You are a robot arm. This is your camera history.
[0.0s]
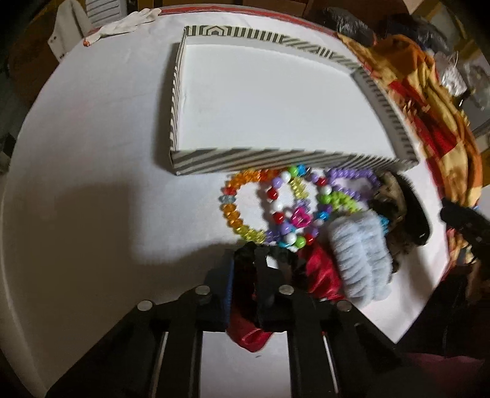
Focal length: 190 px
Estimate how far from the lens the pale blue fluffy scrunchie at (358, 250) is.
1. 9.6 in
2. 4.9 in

2.

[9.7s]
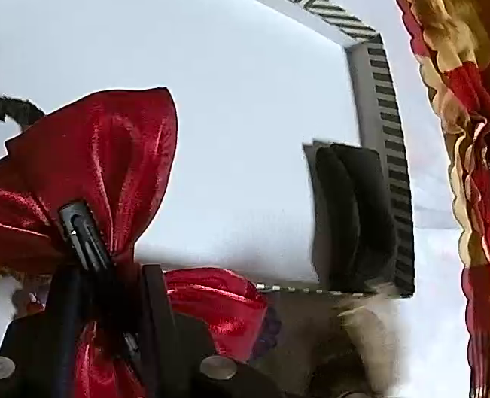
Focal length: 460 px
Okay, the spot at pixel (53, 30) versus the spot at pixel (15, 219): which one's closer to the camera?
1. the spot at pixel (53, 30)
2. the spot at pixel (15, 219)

2.

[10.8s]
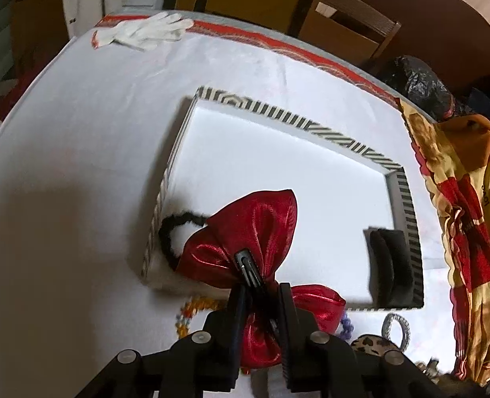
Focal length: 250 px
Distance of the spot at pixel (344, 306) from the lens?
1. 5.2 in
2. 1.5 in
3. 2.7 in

1.

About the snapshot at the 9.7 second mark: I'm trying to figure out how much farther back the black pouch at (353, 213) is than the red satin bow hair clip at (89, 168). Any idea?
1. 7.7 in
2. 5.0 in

1.

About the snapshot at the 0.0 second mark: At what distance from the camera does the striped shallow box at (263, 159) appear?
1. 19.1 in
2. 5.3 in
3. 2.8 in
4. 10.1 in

2.

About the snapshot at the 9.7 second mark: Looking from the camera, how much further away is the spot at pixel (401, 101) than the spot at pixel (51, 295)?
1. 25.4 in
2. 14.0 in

2.

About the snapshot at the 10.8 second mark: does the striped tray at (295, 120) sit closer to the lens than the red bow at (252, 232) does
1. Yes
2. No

2.

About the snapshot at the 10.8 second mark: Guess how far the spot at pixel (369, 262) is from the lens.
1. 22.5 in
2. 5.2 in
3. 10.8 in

3.

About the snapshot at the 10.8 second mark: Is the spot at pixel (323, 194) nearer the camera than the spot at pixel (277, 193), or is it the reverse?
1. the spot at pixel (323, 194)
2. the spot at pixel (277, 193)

2.

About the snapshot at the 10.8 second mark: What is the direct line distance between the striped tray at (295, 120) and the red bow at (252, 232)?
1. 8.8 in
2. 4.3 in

1.

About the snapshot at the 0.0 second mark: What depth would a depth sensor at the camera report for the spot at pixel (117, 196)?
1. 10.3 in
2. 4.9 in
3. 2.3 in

2.

